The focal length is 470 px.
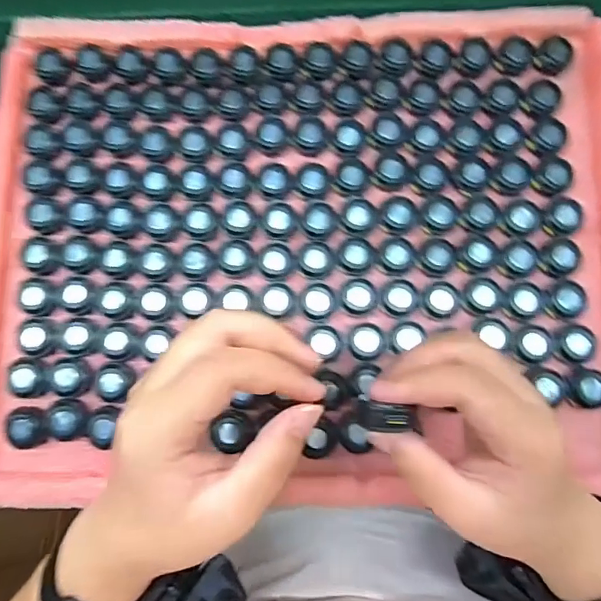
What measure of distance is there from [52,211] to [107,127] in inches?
3.11

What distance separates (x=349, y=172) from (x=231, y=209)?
0.316ft

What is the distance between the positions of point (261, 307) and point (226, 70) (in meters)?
0.193

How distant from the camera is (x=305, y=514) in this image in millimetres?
362

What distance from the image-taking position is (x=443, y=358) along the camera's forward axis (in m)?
0.206

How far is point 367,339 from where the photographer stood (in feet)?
1.120

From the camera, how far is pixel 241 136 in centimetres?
36.9

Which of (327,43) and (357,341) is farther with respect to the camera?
(327,43)

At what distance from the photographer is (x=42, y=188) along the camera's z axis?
0.383 metres

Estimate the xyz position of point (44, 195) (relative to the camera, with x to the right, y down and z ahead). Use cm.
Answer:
(-20.2, -8.4, 38.6)

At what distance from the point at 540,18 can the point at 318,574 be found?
460mm

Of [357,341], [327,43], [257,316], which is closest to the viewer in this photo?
[257,316]

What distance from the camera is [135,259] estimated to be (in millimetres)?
368

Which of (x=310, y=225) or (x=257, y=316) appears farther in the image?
(x=310, y=225)

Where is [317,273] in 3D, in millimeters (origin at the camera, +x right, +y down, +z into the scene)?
(14, -21, 359)

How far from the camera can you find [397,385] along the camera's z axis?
0.679ft

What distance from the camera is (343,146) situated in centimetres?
36.5

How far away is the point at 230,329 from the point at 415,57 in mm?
295

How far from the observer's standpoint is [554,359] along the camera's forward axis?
0.336 m

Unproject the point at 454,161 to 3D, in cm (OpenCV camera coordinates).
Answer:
(12.0, -10.8, 36.1)

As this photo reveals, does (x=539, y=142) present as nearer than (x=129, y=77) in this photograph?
Yes

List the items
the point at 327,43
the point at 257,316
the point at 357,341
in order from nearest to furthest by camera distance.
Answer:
the point at 257,316
the point at 357,341
the point at 327,43

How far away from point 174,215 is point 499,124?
262mm
